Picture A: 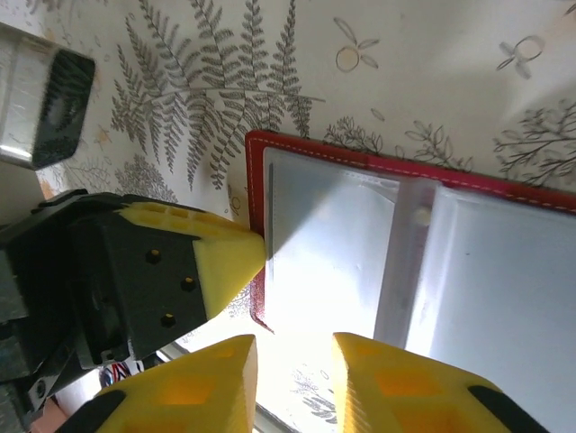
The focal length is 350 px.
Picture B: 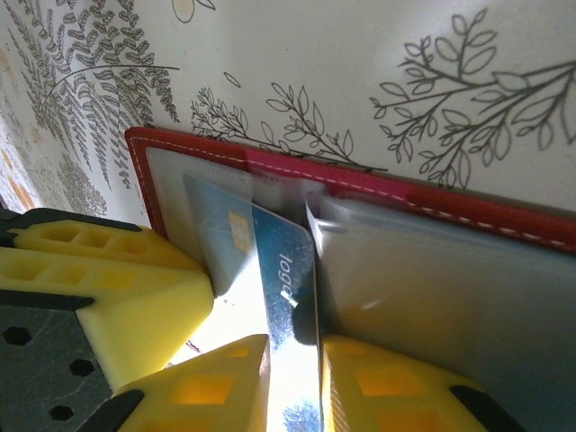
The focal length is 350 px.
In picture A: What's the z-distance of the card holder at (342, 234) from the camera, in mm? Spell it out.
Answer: One hundred thirty-seven millimetres
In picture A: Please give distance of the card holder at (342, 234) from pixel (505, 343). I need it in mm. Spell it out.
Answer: Sixty-three millimetres
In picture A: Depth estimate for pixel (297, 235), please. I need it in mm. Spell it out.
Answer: One hundred fifty-four millimetres
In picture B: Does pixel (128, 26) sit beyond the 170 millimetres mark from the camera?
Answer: No
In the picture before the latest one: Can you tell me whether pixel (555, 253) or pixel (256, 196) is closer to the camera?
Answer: Pixel (555, 253)
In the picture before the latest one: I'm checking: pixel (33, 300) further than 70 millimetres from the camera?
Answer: Yes
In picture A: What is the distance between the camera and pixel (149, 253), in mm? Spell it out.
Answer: One hundred thirty-three millimetres
